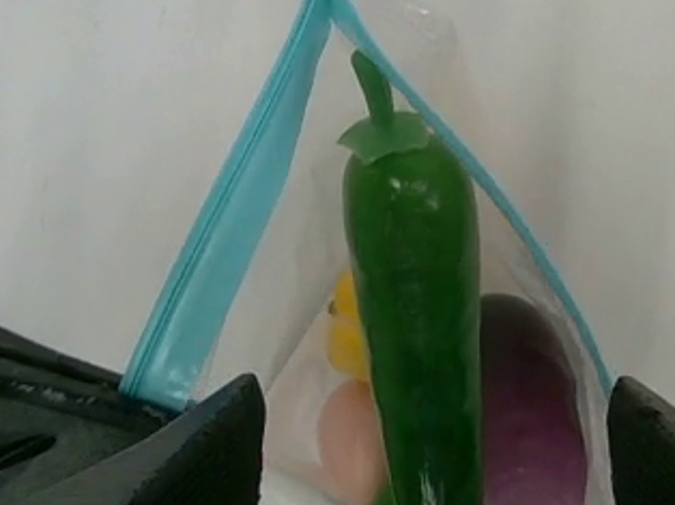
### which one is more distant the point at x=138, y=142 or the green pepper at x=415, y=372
The point at x=138, y=142 is more distant.

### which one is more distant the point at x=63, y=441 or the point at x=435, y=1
The point at x=435, y=1 is more distant.

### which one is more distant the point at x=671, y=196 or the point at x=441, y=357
The point at x=671, y=196 is more distant.

